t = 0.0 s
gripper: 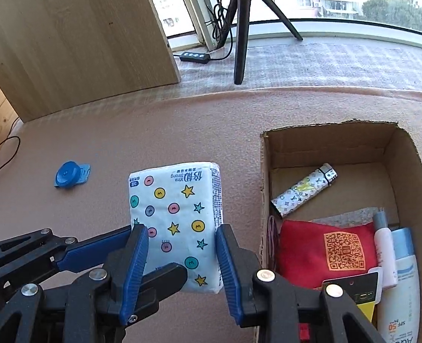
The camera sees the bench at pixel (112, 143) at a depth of 36.8 cm.
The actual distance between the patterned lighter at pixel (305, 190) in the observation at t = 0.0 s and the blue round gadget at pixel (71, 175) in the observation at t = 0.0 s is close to 33.7 cm.
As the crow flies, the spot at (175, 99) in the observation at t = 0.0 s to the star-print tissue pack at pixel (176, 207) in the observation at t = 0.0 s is 29.5 cm.
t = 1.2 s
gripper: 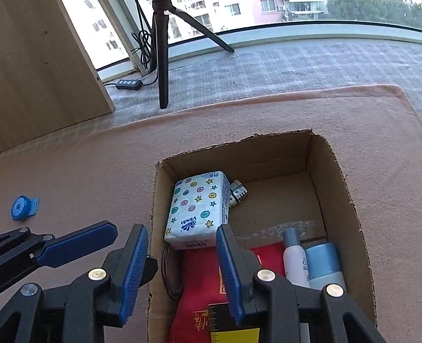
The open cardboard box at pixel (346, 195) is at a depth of 17.2 cm.
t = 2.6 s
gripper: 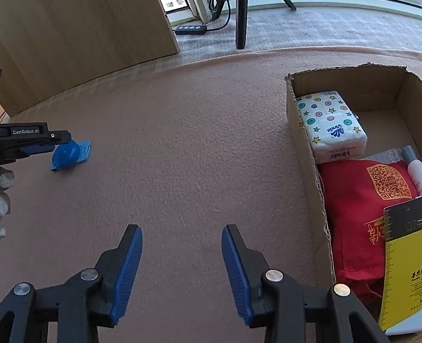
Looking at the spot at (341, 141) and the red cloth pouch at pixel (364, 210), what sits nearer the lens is the red cloth pouch at pixel (364, 210).
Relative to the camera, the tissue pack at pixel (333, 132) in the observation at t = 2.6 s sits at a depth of 17.6 cm.
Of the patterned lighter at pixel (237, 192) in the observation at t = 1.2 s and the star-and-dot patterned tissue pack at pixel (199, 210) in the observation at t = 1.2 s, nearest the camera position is the star-and-dot patterned tissue pack.
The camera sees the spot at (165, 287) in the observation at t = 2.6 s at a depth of 19.8 cm.
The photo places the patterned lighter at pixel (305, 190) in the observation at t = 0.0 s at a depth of 22.8 cm.
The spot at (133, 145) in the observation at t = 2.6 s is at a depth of 29.3 cm.
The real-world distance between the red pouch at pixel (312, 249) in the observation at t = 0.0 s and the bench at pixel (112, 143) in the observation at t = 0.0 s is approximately 33.7 cm.
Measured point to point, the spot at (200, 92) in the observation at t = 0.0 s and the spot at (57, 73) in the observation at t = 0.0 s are 34.1 cm apart.
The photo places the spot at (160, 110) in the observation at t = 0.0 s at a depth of 37.8 cm.
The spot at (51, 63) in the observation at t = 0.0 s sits 39.0 cm from the camera.
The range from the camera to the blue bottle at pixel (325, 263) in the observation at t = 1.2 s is 17.1 cm.
